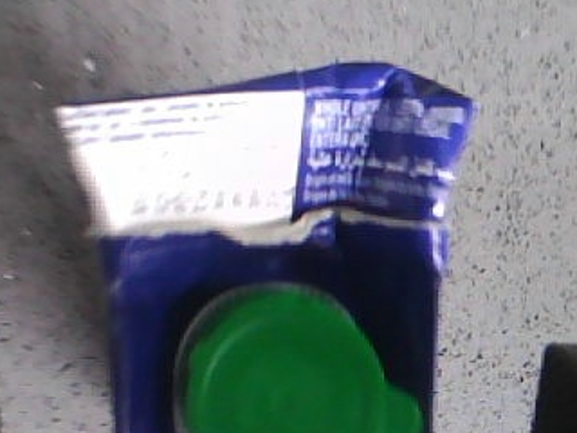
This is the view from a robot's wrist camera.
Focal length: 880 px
Along the camera's viewing axis, point <125, 18> is 35.4 cm out.
The scene depth at point <26, 390> is 32.9 cm.
Judging by eye, point <576, 4> is 36.9 cm from the camera.
The image puts point <280, 219> at a depth of 15.0 cm.
Looking at point <455, 246> and point <384, 231>, what sits nearer the lens is point <384, 231>.
The distance between the lens and point <91, 67> is 35.0 cm.
